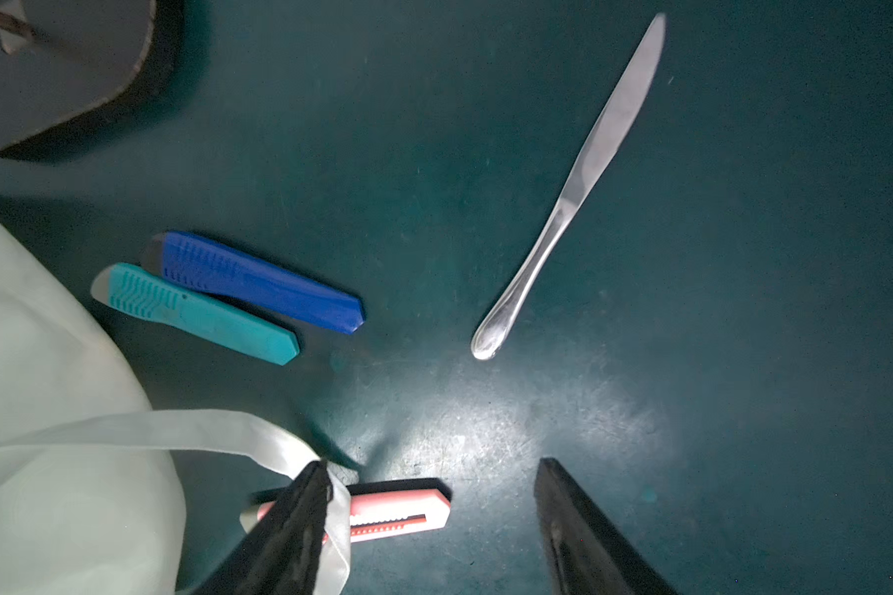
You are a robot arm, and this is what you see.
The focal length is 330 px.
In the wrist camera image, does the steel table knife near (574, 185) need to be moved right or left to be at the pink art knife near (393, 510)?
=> left
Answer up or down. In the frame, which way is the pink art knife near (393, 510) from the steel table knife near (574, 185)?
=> down
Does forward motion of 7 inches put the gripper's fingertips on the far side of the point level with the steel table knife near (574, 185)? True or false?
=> True
